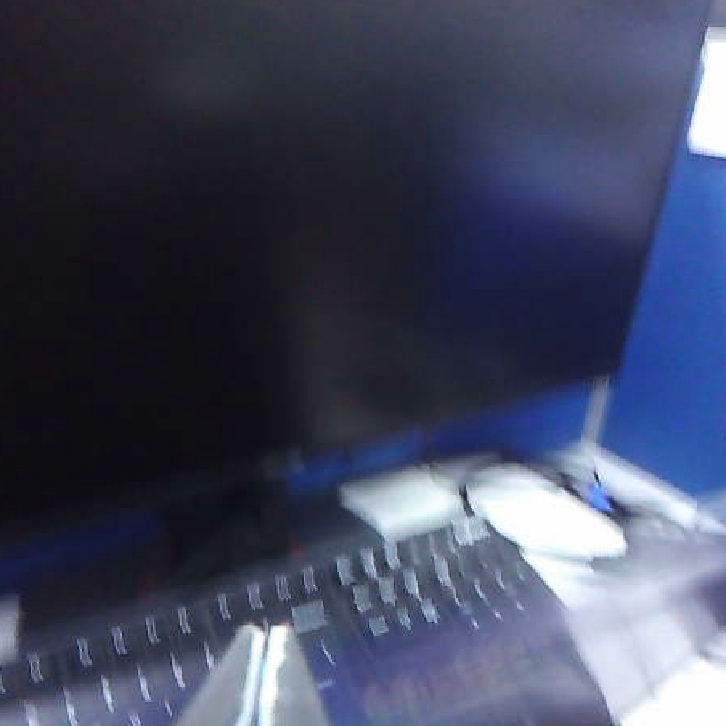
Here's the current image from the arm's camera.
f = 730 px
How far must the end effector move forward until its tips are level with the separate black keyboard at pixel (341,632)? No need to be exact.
0.25 meters

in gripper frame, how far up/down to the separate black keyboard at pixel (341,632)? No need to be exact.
down by 0.30 meters

